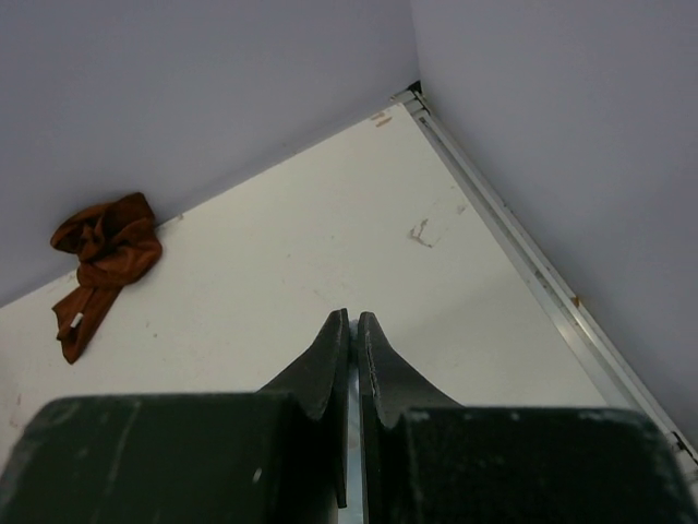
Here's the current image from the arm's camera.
Work out how far the spot at column 622, row 200 is from the spot at column 302, row 336. (Unit: inches) Answer: roughly 16.7 inches
Of the spot at column 302, row 336 and the spot at column 622, row 200, which has the smaller depth? Answer: the spot at column 622, row 200
Roughly how much farther back than the spot at column 615, row 259 is the spot at column 481, row 145? (Unit: inches) Answer: roughly 7.7 inches
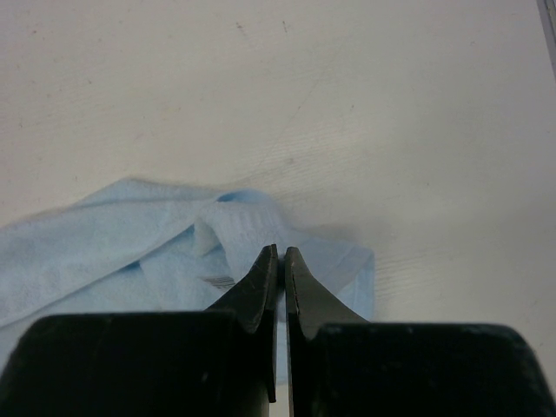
Work out how far the spot at column 232, row 49 is from the spot at column 205, row 332. (Unit: inches) Answer: roughly 13.0 inches
Of the spot at column 240, row 157 and the spot at column 205, row 332, which has the smaller depth? Answer: the spot at column 205, row 332
